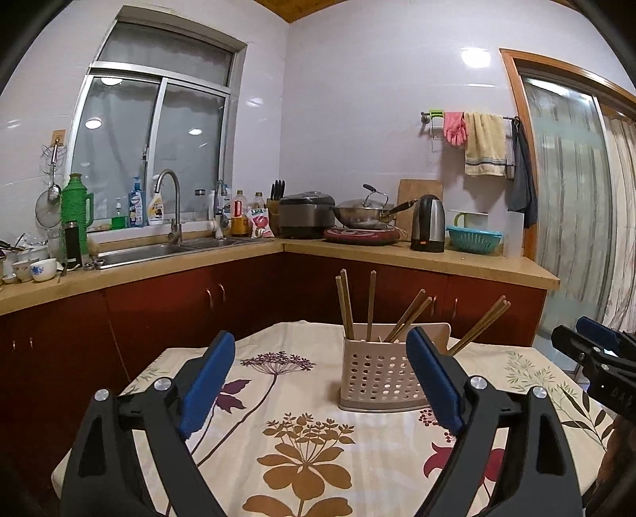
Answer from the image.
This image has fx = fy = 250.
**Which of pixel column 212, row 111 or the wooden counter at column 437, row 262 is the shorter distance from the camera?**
The wooden counter at column 437, row 262.

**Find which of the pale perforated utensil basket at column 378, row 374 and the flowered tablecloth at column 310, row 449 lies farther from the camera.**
The pale perforated utensil basket.

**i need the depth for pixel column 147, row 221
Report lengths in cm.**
106.9 cm.

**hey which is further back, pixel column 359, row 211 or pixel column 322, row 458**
Pixel column 359, row 211.

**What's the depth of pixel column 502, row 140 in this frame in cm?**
85.5 cm.

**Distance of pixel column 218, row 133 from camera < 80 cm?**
Nope.

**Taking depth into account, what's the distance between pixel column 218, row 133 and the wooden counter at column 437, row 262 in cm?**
163.0 cm.

